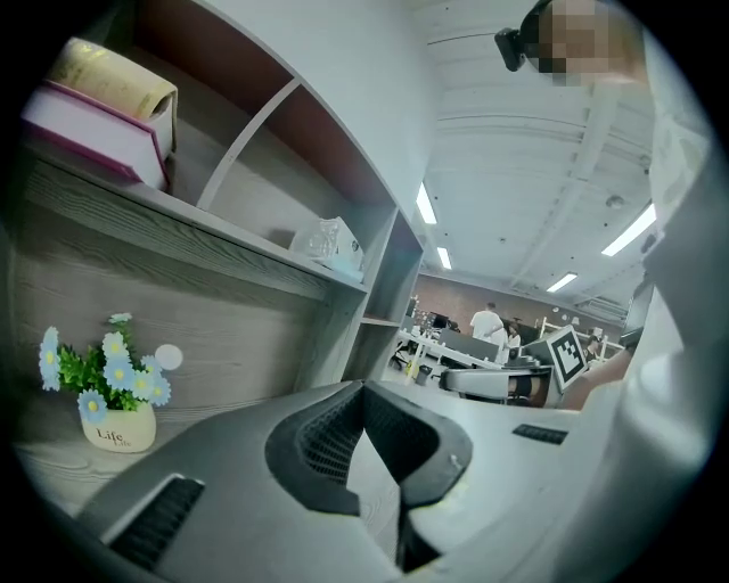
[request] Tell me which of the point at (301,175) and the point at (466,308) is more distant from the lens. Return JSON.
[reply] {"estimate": "point at (466,308)"}
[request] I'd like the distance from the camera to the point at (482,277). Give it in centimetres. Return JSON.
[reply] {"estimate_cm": 466.5}
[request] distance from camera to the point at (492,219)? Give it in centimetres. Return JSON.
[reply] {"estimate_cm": 240.3}
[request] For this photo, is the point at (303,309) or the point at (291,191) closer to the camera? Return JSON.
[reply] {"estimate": "point at (291,191)"}
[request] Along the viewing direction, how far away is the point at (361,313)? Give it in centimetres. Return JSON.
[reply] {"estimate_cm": 36.8}
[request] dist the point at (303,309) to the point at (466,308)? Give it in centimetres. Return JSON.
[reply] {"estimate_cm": 542.2}
